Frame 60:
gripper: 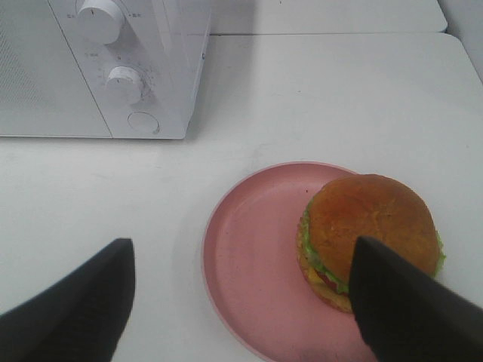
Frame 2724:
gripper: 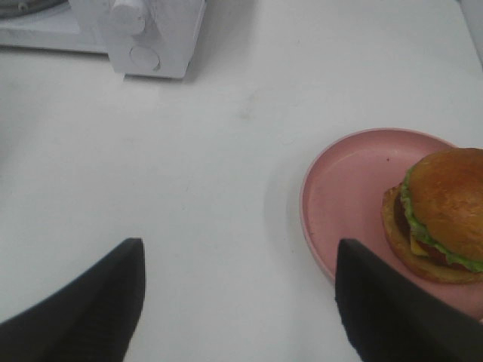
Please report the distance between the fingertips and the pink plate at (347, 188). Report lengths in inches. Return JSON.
{"value_in": 12.0}

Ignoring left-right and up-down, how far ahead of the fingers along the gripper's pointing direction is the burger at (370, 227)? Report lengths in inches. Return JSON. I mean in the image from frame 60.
{"value_in": 5.8}

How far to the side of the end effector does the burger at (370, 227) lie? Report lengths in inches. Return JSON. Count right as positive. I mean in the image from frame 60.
{"right_in": 4.0}

